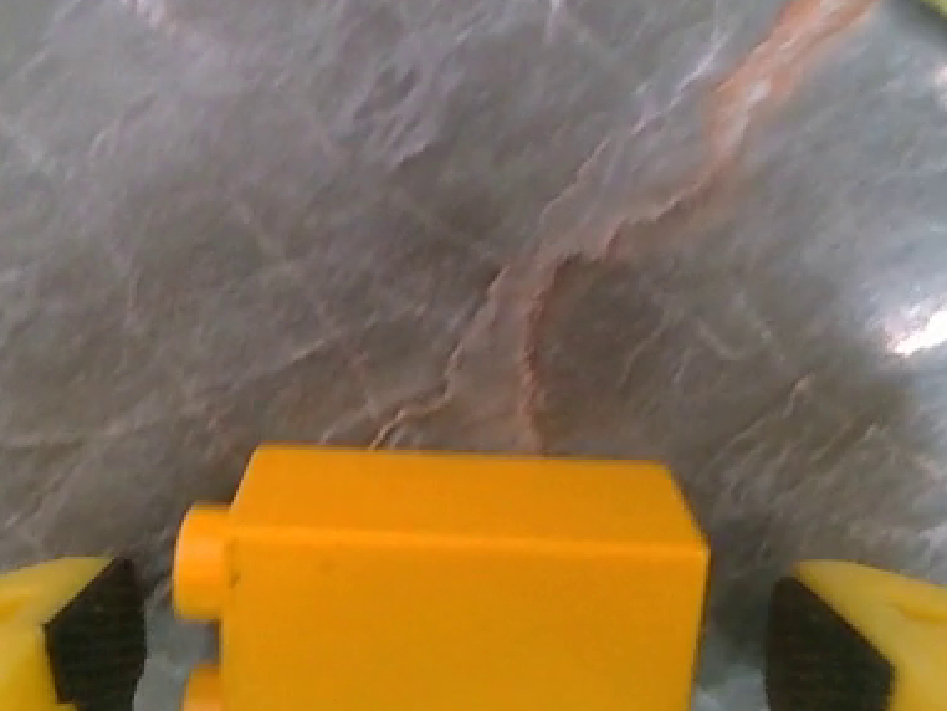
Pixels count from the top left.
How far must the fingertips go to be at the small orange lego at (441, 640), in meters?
0.016
